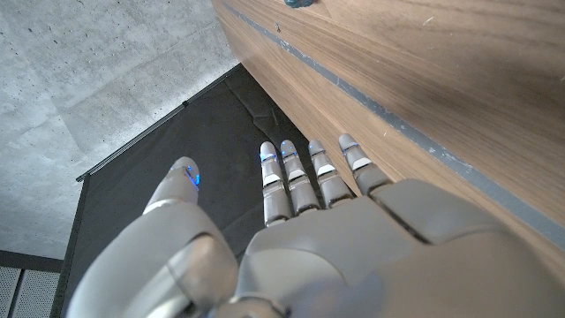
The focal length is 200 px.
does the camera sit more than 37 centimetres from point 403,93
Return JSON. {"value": false}
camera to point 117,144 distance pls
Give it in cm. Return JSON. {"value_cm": 100.1}
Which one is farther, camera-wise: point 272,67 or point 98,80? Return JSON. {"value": "point 98,80"}
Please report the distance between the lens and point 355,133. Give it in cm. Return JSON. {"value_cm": 33.1}
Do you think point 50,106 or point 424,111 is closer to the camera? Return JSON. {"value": "point 424,111"}
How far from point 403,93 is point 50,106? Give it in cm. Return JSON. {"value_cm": 121.6}
